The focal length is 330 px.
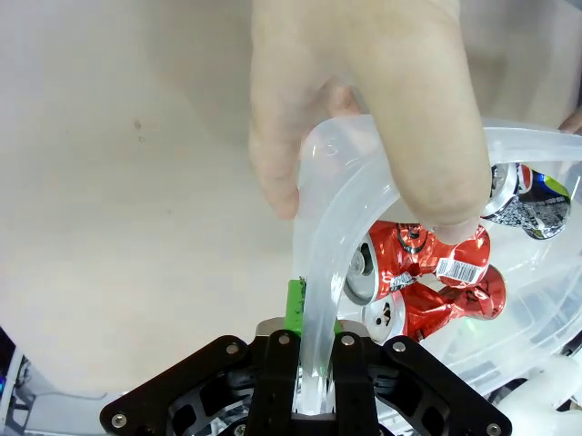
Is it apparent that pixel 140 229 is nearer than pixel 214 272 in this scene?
Yes

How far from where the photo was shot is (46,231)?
0.940 feet

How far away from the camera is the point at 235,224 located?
337 millimetres

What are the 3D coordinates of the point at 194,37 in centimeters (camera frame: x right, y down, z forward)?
(-7.8, -14.9, 22.9)

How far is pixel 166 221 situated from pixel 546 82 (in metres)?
0.50

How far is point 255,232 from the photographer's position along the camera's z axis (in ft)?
1.14

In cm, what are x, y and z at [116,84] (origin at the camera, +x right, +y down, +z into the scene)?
(-14.6, -11.6, 23.3)

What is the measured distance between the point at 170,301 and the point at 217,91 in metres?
0.25

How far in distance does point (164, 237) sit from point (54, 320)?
0.23m

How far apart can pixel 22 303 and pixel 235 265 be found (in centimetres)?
30.8

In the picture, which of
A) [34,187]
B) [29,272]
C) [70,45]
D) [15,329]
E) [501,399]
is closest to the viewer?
[70,45]

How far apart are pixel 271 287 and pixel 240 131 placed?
0.648 feet

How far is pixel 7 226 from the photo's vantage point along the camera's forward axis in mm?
269

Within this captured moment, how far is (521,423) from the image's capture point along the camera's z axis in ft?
1.59

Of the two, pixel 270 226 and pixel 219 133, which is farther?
pixel 270 226

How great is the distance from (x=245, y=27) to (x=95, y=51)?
0.415ft

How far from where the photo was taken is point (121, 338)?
0.40 metres

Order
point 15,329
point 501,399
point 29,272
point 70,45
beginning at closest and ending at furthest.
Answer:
1. point 70,45
2. point 29,272
3. point 15,329
4. point 501,399

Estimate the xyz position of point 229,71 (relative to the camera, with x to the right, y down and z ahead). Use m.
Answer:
(-0.051, -0.126, 0.252)

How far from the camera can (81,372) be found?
42.6 cm

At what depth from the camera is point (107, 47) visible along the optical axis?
0.701 feet

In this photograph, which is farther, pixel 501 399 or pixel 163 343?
pixel 501 399

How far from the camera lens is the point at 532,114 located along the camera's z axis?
340mm
